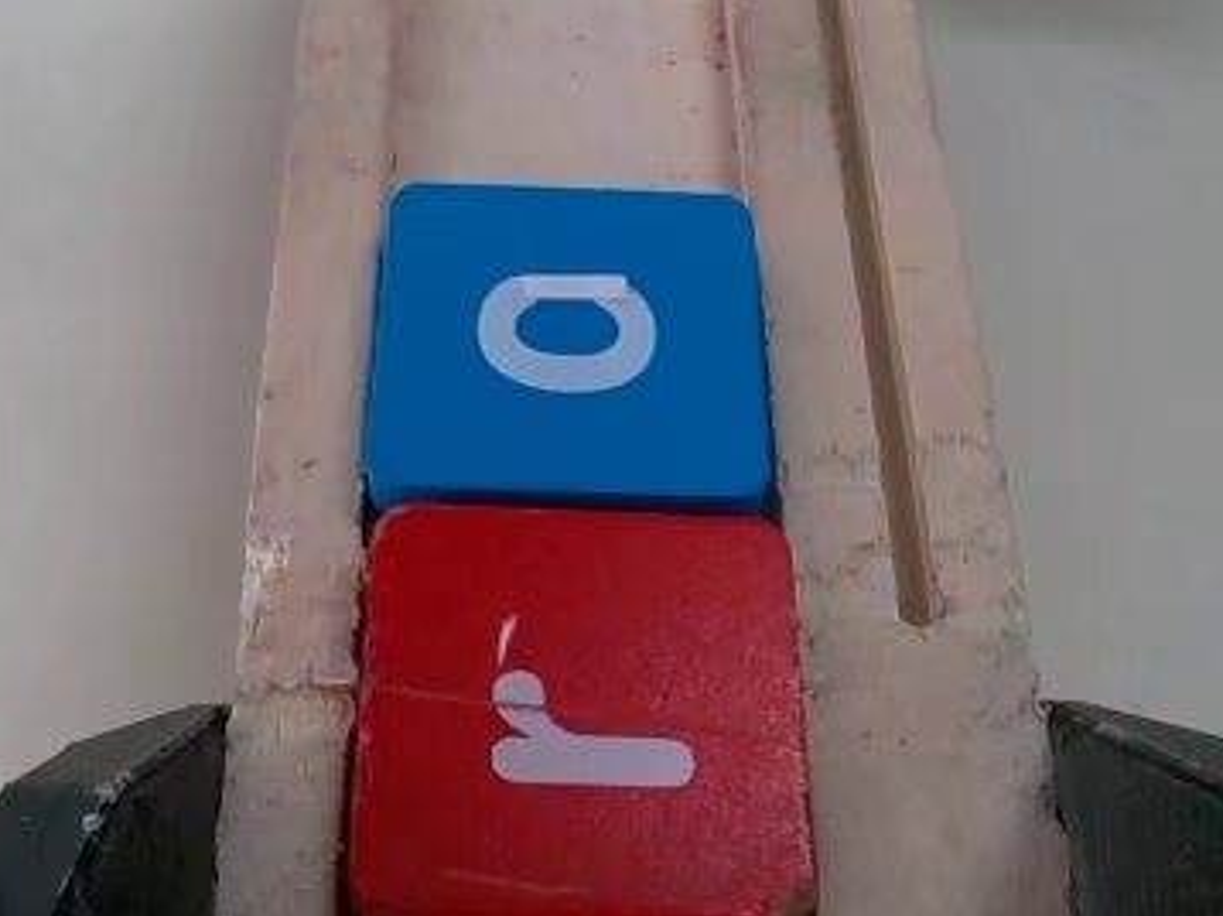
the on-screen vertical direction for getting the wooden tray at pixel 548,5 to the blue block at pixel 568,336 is down
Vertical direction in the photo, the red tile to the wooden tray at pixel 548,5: up.
